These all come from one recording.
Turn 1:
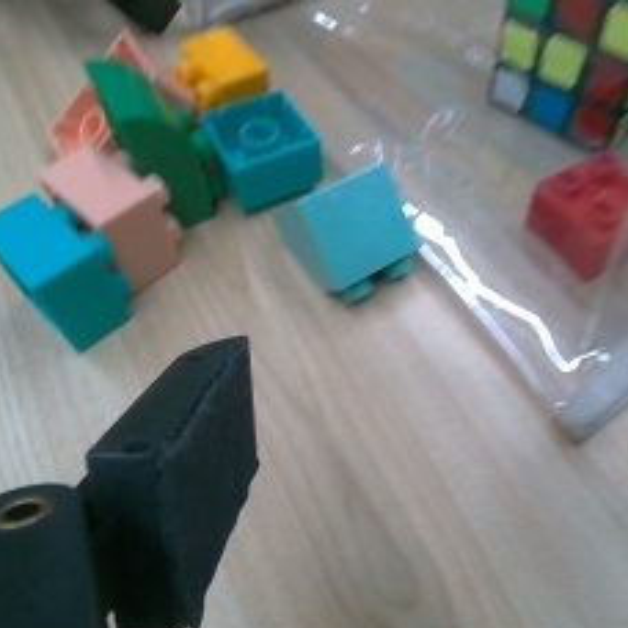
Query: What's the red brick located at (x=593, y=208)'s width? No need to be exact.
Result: Around 4 centimetres
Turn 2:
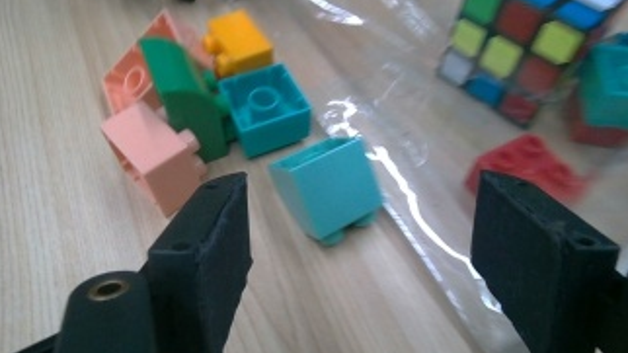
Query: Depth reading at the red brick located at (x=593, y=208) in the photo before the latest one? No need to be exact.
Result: Around 19 centimetres
